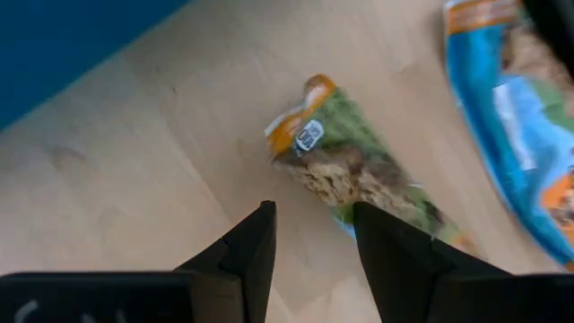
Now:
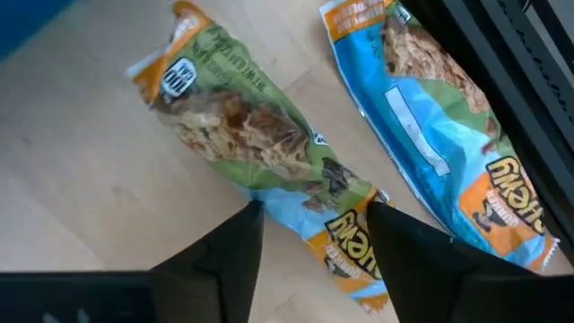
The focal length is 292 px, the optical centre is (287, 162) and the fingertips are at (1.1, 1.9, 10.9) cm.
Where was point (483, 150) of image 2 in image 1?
[571, 151]
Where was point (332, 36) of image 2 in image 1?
[449, 30]
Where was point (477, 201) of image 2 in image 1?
[557, 197]
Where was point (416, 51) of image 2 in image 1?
[533, 53]
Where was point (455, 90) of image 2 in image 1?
[558, 93]
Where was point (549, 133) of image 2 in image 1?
out of view
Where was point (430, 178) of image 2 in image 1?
[513, 171]
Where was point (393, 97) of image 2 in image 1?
[499, 93]
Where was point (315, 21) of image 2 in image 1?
[432, 15]
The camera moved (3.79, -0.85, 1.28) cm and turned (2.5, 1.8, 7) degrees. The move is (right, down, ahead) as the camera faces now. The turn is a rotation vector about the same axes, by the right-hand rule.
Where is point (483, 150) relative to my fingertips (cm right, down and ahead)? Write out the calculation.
Same point in image 1: (571, 151)
Lens distortion: small
Corrected for the turn = (571, 151) rotated by (-2.5, -1.8, -7) degrees = (550, 131)
Parallax in x = 550 − 483 = 67 px
Pixels from centre = 550 − 287 = 263 px
Depth = (focal length × move right − pixels from centre × move ahead) / parallax = (292 × 3.79 − 263 × 1.28) / 67 = (1106.68 − 336.64) / 67 = 770.04 / 67 = 11.5 cm
Right of the camera = (x − centre x) × depth / focal length = (483 − 287) × 11.5 / 292 = 7.7 cm
Down from the camera = (y − centre y) × depth / focal length = (150 − 162) × 11.5 / 292 = -0.5 cm
From the fingertips = (right, down, depth) − fingertips = (7.7, -0.5, 11.5) − (1.1, 1.9, 10.9) = (6.6, -2.4, 0.6) cm
Would closing now pinch that exact spot? no
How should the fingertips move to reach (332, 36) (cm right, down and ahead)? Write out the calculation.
Same point in image 1: (449, 30)
Lens distortion: small
Corrected for the turn = (449, 30) rotated by (-2.5, -1.8, -7) degrees = (418, 30)
Parallax in x = 418 − 332 = 86 px
Pixels from centre = 418 − 287 = 131 px
Depth = (focal length × move right − pixels from centre × move ahead) / parallax = (292 × 3.79 − 131 × 1.28) / 86 = (1106.68 − 167.68) / 86 = 939 / 86 = 10.9 cm
Right of the camera = (x − centre x) × depth / focal length = (332 − 287) × 10.9 / 292 = 1.7 cm
Down from the camera = (y − centre y) × depth / focal length = (36 − 162) × 10.9 / 292 = -4.7 cm
From the fingertips = (right, down, depth) − fingertips = (1.7, -4.7, 10.9) − (1.1, 1.9, 10.9) = (0.6, -6.6, 0.0) cm
Would closing now pinch that exact spot? no
